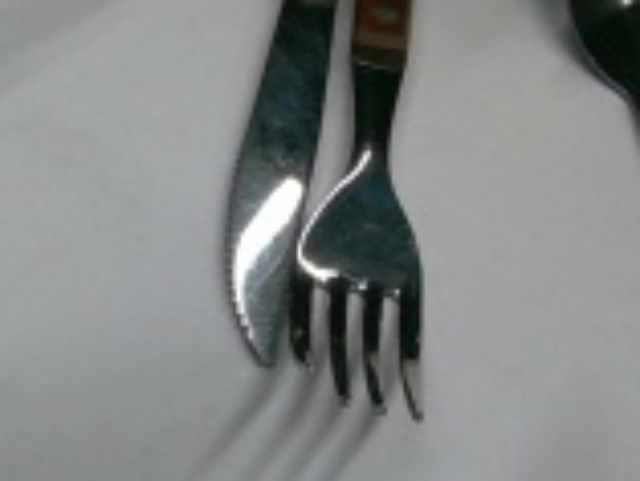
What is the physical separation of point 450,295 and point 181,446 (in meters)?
0.060

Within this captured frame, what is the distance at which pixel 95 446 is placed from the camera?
0.136 meters

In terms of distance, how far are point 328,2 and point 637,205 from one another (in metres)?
0.086

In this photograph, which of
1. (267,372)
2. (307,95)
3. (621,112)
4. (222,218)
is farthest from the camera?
(621,112)

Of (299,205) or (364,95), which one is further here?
(364,95)

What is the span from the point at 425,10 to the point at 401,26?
28mm

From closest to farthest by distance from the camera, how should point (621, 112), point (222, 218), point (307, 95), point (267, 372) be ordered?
point (267, 372) → point (222, 218) → point (307, 95) → point (621, 112)

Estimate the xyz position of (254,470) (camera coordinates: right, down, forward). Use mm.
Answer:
(-10, 37, 138)

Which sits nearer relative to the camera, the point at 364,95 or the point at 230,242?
the point at 230,242

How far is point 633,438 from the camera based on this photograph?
15.3cm

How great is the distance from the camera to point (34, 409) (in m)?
0.139

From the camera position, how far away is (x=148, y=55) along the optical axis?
0.205m

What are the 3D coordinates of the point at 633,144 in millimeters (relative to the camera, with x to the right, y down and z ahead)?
(72, -21, 208)

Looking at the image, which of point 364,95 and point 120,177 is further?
point 364,95

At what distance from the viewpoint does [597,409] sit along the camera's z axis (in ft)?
0.510

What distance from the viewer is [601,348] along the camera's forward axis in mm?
165

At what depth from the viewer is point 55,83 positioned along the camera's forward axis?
19.4 cm

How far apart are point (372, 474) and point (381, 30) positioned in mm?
108

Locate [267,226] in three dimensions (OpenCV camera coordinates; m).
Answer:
(-0.010, -0.002, 0.172)

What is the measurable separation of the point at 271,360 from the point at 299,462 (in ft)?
0.063

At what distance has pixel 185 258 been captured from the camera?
165mm

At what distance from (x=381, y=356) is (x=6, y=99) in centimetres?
9.8

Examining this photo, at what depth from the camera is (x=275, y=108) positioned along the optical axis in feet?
0.627
